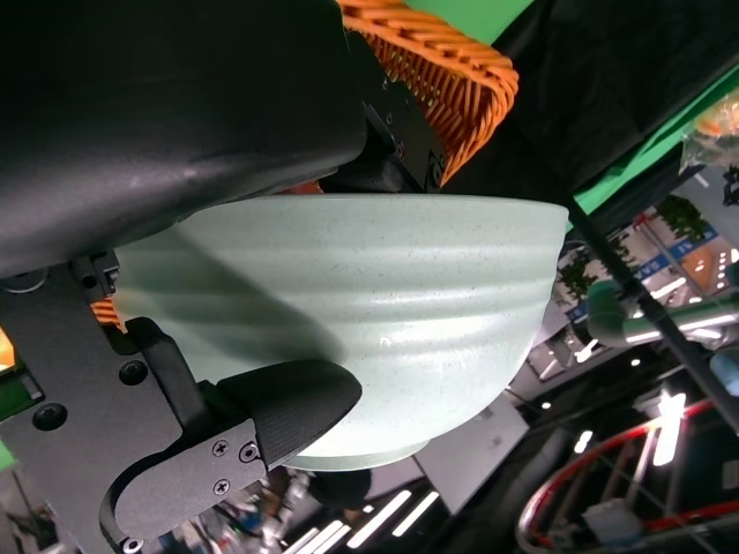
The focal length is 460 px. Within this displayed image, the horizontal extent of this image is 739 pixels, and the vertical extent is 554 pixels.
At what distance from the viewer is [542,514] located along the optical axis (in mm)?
4794

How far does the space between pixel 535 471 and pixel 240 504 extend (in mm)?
3901

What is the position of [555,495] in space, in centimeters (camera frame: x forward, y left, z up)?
(492.7, -195.0, -238.3)

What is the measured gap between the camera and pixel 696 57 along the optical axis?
23.12 inches

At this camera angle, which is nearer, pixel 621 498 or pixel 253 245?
pixel 253 245

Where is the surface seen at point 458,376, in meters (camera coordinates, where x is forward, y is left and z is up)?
(0.123, -0.022, -0.027)

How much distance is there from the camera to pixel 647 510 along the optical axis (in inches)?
158.95

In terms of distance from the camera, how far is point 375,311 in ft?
0.351

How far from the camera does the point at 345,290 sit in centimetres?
10.4

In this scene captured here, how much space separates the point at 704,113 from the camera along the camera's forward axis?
655 millimetres

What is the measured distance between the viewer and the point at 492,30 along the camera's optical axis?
366mm

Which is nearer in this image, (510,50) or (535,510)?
(510,50)

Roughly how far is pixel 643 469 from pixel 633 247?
7.805 feet

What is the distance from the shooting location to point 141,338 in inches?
3.07

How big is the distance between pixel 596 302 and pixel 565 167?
2.700ft

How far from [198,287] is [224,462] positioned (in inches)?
1.53

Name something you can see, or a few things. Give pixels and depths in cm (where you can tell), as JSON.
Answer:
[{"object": "bowl", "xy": [357, 312], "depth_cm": 10.6}, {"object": "basket", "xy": [445, 69]}]

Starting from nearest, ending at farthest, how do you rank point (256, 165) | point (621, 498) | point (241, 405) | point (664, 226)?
point (256, 165), point (241, 405), point (621, 498), point (664, 226)
